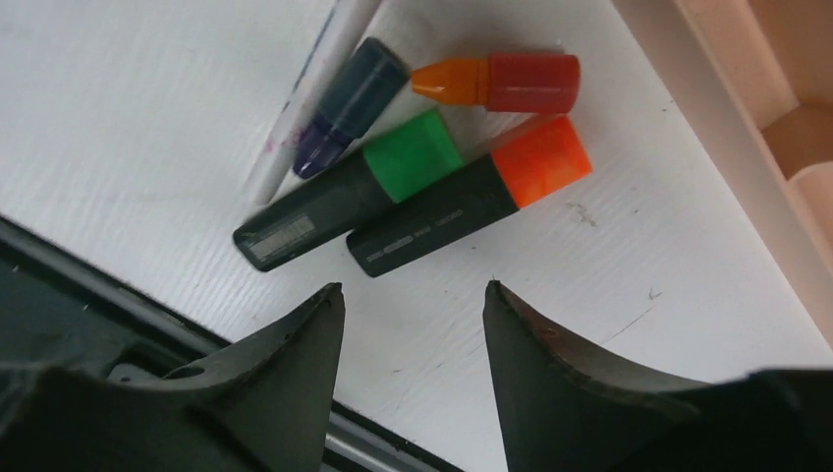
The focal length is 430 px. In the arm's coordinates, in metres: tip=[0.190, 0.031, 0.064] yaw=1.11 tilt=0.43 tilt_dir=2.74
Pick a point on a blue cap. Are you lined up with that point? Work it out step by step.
Blue cap: pixel (374, 76)
Where the gripper would land: (416, 248)
Offset right in the image ≈ -0.015 m
Offset up in the image ≈ 0.068 m
Image right, in the arm's axes = (cos(yaw), sin(yaw)) = (cos(1.11), sin(1.11)) = (0.445, 0.896)
Image up, in the arm's axes = (-sin(yaw), cos(yaw)) = (-0.896, 0.445)
Move = offset right · image right + offset up · image up = -0.015 · (0.445, 0.896) + 0.068 · (-0.896, 0.445) = (-0.068, 0.017) m
Goal = tip + move = (0.190, 0.031) + (-0.068, 0.017) = (0.122, 0.048) m
Distance to move = √((-0.068)² + 0.017²) = 0.070 m
Lined up (within 0.02 m)? 0.070 ≥ 0.02, so no
